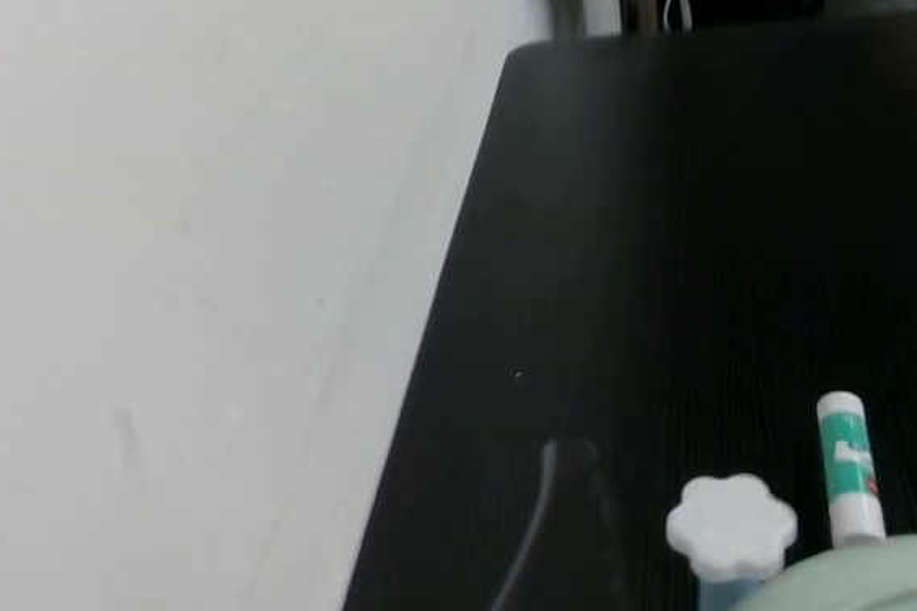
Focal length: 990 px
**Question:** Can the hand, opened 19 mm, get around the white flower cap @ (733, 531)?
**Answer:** No

